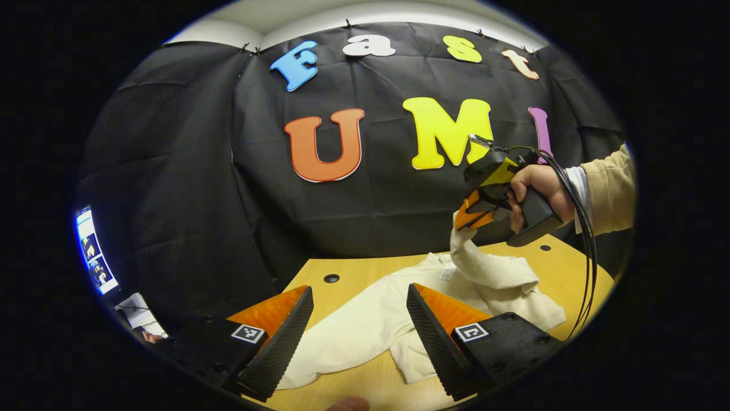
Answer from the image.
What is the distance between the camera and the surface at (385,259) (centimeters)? 66.4 cm
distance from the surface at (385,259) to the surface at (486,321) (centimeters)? 62.1 cm
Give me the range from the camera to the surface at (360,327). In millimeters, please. 331 mm
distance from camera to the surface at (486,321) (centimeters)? 6.4 cm
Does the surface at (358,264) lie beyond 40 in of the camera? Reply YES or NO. NO
